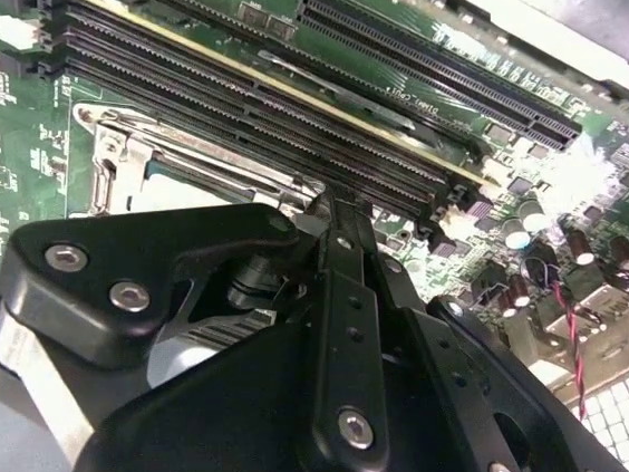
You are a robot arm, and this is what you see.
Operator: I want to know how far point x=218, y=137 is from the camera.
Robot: It's 0.155 m away.
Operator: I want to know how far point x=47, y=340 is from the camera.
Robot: It's 0.067 m away.
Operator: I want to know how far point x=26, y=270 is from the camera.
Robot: It's 0.064 m away.
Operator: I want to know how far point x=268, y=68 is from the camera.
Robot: It's 0.134 m away.
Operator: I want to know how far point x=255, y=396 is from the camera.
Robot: It's 0.069 m away.
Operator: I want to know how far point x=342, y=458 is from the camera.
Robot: It's 0.058 m away.
